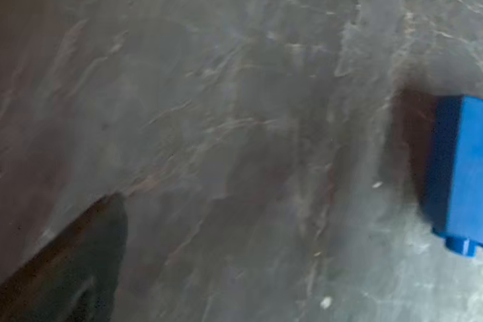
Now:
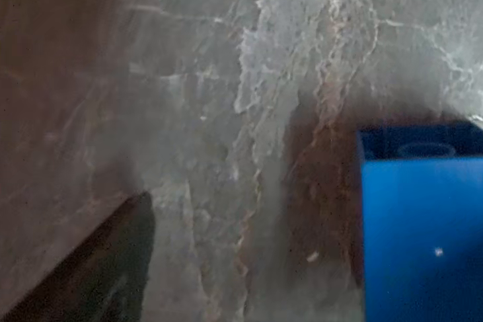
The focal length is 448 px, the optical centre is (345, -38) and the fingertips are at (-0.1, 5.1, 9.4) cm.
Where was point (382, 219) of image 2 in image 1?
[469, 144]
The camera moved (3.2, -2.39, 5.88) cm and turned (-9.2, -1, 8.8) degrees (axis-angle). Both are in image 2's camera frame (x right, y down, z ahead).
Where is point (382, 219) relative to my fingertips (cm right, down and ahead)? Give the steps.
Same point in image 1: (469, 144)
Lens distortion: small
With the camera's turn undone = (469, 144) rotated by (9.2, 1, -8.8) degrees = (491, 45)
Parallax in y = 45 − 219 = -174 px
Pixels from centre = 45 − (-38) = 83 px
Depth = (focal length × move down − pixels from centre × move ahead) ÷ parallax = (448 × (-2.39) − 83 × 5.88) ÷ (-174) = (-1070.72 − 488.04) ÷ (-174) = -1558.76 ÷ (-174) = 9.0 cm
Right of the camera ≈ 0.7 cm
Down from the camera ≈ 4.8 cm
Offset = (right, down, depth) − fingertips = (0.7, 4.8, 9.0) − (-0.1, 5.1, 9.4) = (0.8, -0.3, -0.4) cm
Between the fingers? yes
